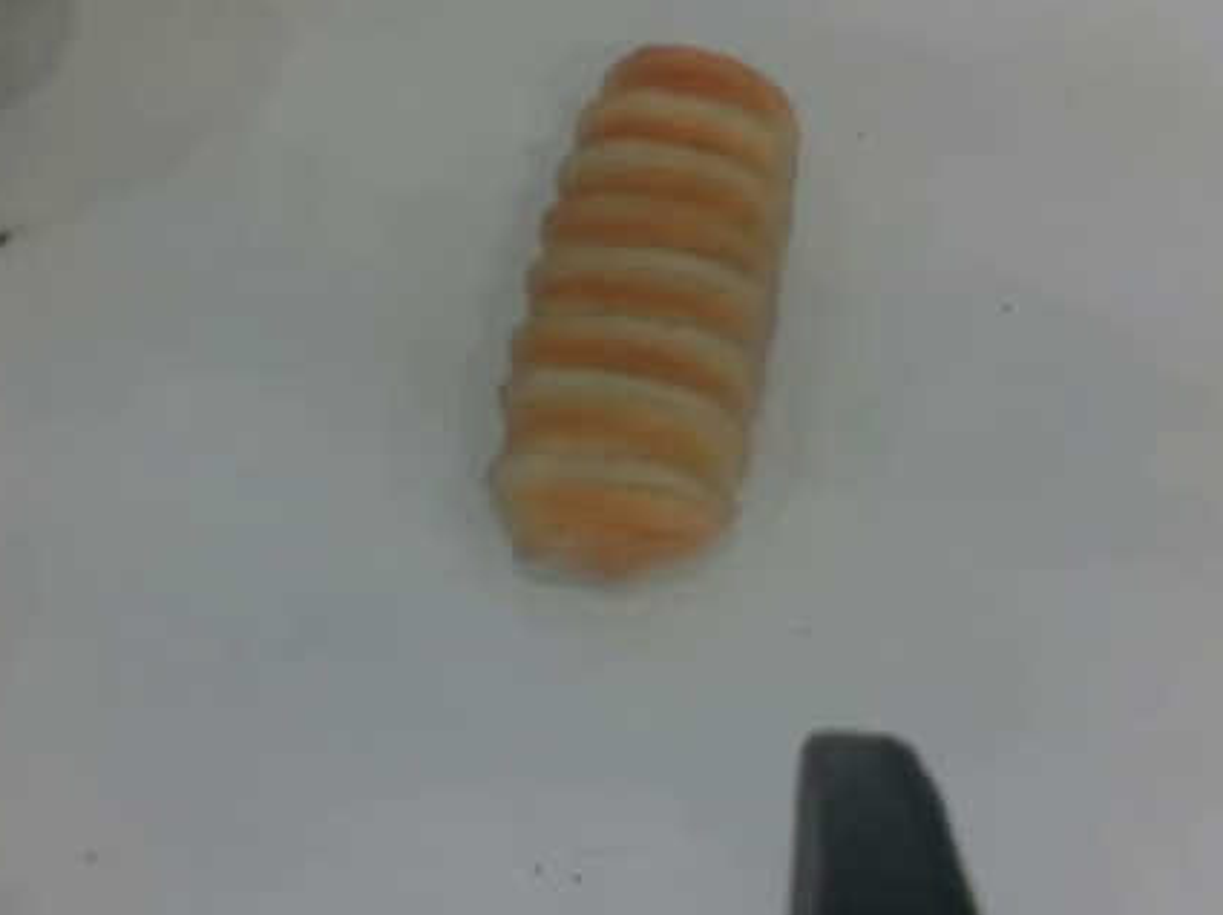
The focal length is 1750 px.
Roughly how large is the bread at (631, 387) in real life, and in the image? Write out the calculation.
Physical size ≈ 14.1 cm
Endpoints: (596, 576), (696, 51)
Size in pixels = √((696 − 596)² + (576 − 51)²) = 534 px
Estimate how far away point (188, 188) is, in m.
0.496
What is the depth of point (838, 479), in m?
0.457
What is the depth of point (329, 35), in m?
0.515
